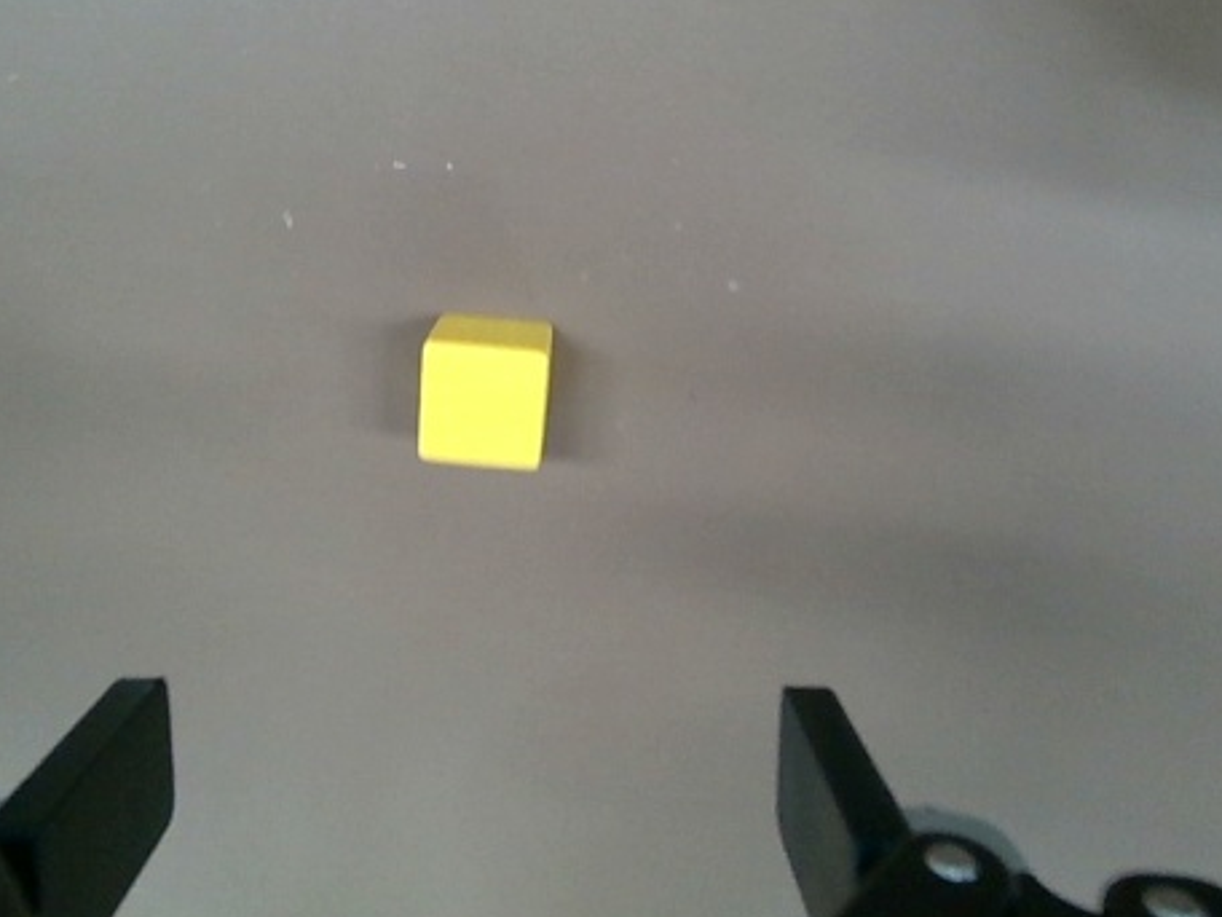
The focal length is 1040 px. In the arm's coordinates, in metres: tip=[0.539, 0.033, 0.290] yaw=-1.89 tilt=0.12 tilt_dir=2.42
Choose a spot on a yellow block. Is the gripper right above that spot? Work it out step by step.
Yellow block: pixel (483, 363)
Where the gripper would land: (550, 334)
Offset right in the image ≈ -0.025 m
Offset up in the image ≈ -0.006 m
Image right, in the arm's axes = (cos(yaw), sin(yaw)) = (cos(-1.89), sin(-1.89)) = (-0.314, -0.949)
Image up, in the arm's axes = (-sin(yaw), cos(yaw)) = (0.949, -0.314)
Move = offset right · image right + offset up · image up = -0.025 · (-0.314, -0.949) + (-0.006) · (0.949, -0.314) = (0.002, 0.026) m
Target = tip + move = (0.539, 0.033) + (0.002, 0.026) = (0.541, 0.059) m
Length of the move = √(0.002² + 0.026²) = 0.026 m
Lined up (within 0.02 m)? 0.026 ≥ 0.02, so no
